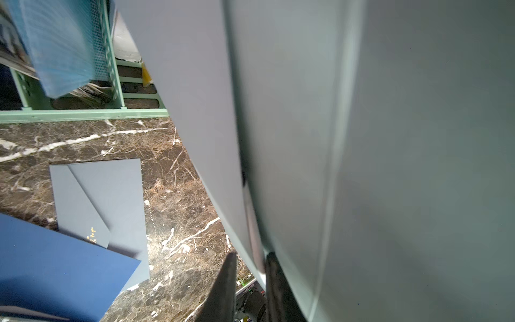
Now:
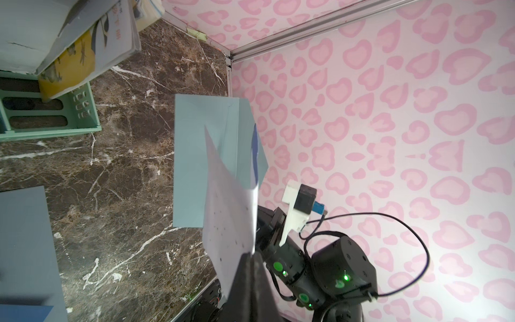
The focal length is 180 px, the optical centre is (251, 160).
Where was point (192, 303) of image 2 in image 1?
[244, 289]
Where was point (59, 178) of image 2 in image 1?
[151, 154]
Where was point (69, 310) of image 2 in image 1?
[151, 267]
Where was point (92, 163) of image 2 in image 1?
[174, 143]
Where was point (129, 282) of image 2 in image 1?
[195, 255]
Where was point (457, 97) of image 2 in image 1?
out of view
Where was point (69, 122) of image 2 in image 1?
[160, 105]
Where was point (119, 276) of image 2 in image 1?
[188, 248]
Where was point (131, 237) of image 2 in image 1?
[199, 215]
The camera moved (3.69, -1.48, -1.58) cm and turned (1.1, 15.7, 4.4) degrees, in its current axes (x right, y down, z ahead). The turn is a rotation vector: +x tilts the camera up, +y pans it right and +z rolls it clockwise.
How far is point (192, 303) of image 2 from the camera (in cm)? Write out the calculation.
Match in image 1: (244, 289)
Lens distortion: small, but non-square pixels can throw off triangulation
Estimated depth ~ 52.1 cm
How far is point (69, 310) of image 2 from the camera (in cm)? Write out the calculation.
Match in image 1: (151, 267)
Lens distortion: small, but non-square pixels can throw off triangulation
Estimated depth ~ 30.0 cm
